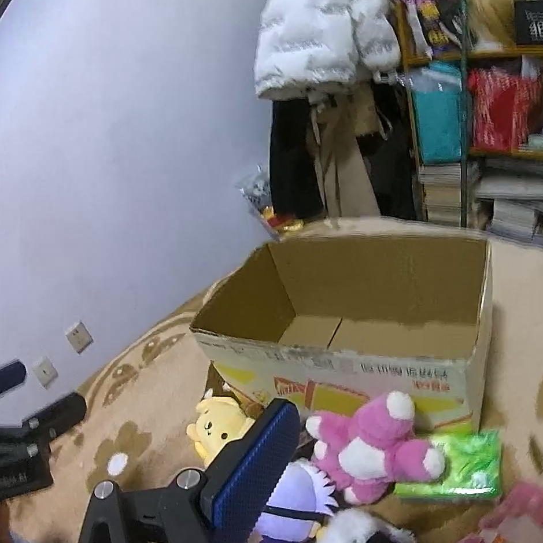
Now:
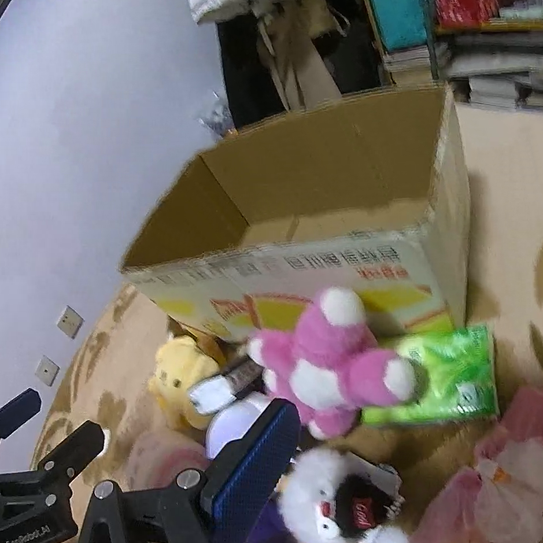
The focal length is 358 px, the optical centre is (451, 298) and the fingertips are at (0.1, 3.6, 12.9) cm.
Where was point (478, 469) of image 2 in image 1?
[481, 534]
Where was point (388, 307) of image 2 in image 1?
[427, 410]
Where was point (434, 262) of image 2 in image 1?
[469, 383]
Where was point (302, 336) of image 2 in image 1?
[364, 422]
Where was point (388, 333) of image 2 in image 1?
[423, 429]
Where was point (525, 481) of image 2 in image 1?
out of view
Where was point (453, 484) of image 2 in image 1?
out of view
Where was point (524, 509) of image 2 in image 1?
out of view
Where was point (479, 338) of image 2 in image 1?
[491, 440]
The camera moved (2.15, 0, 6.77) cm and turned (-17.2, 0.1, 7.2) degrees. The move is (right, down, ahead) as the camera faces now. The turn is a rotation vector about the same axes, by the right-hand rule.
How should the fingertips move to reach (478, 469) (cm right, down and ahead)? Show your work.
Match in image 1: (481, 534)
Lens distortion: too large to triangulate
Depth by eye ≈ 17.1 cm
Right of the camera ≈ 1.4 cm
Down from the camera ≈ 8.9 cm
From the fingertips = (right, down, depth) - fingertips = (1.4, 8.9, 17.1) - (0.1, 3.6, 12.9) = (1.3, 5.3, 4.2) cm
Between the fingers? no
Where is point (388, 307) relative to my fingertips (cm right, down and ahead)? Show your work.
Match in image 1: (427, 410)
Lens distortion: small
Without the rotation = (427, 410) rotated by (17.2, -0.1, -7.2) degrees = (434, 301)
Shift in x = 434 - 388 = 46 px
Pixels from centre = 434 - 451 = -17 px
Depth = (focal length * move right - pixels from centre * move ahead) / shift = (358 * 2.15 - (-17) * 6.77) / 46 = (769.7 - (-115.09)) / 46 = 884.79 / 46 = 19.2 cm
Right of the camera = (x - centre x) * depth / focal length = (388 - 451) * 19.2 / 358 = -3.4 cm
Down from the camera = (y - centre y) * depth / focal length = (307 - 298) * 19.2 / 358 = 0.5 cm
From the fingertips = (right, down, depth) - fingertips = (-3.4, 0.5, 19.2) - (0.1, 3.6, 12.9) = (-3.5, -3.1, 6.3) cm
Between the fingers? no
